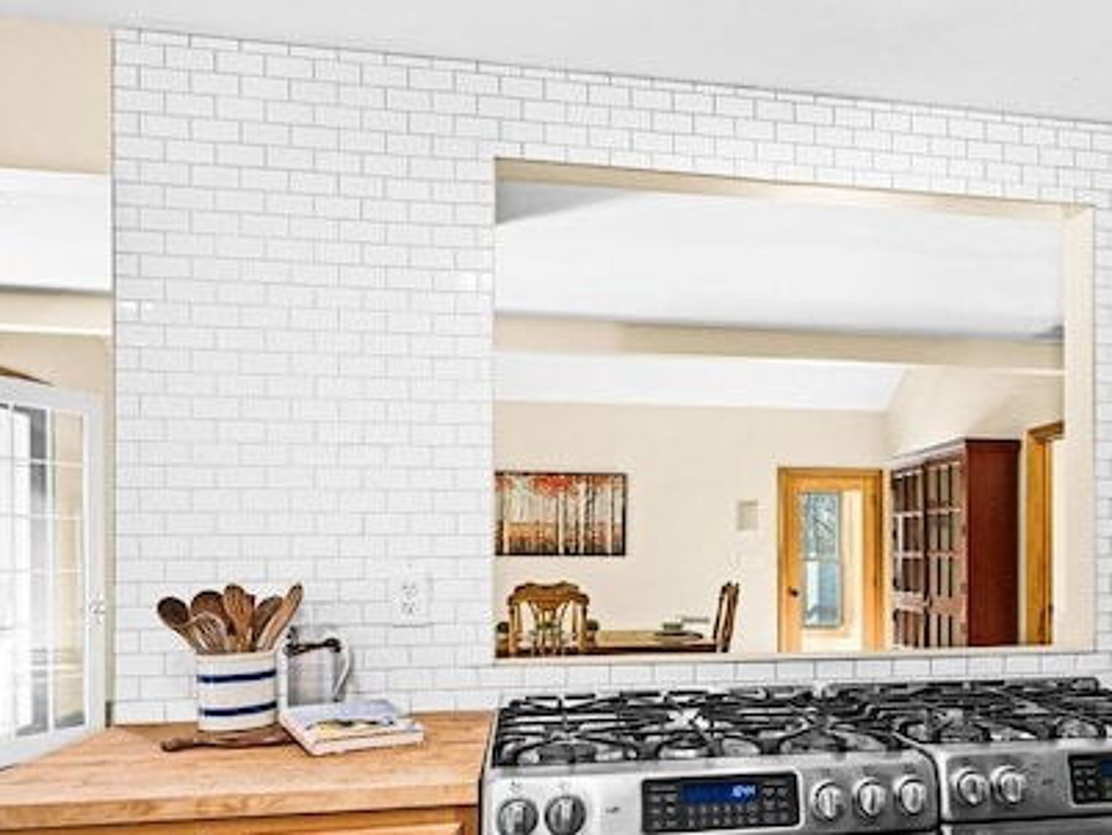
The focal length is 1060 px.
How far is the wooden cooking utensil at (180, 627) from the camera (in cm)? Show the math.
Edge pixels: (156, 604), (203, 651)
Real size: about 12.9 cm
Size in pixels = sqrt((203 - 156)^2 + (651 - 604)^2) = 66 px
Distance from the camera = focal length * real size / size in pixels = 1060 * 12.9 / 66 = 207.2 cm
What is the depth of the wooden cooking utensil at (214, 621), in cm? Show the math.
Edge pixels: (204, 590), (222, 653)
Real size: about 12.9 cm
Size in pixels = sqrt((222 - 204)^2 + (653 - 590)^2) = 66 px
Distance from the camera = focal length * real size / size in pixels = 1060 * 12.9 / 66 = 207.2 cm
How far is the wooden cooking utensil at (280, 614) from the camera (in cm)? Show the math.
Edge pixels: (300, 583), (263, 651)
Real size: about 15.5 cm
Size in pixels = sqrt((300 - 263)^2 + (651 - 583)^2) = 77 px
Distance from the camera = focal length * real size / size in pixels = 1060 * 15.5 / 77 = 213.4 cm
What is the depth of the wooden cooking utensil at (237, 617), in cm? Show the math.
Edge pixels: (236, 583), (247, 651)
Real size: about 13.6 cm
Size in pixels = sqrt((247 - 236)^2 + (651 - 583)^2) = 69 px
Distance from the camera = focal length * real size / size in pixels = 1060 * 13.6 / 69 = 208.9 cm
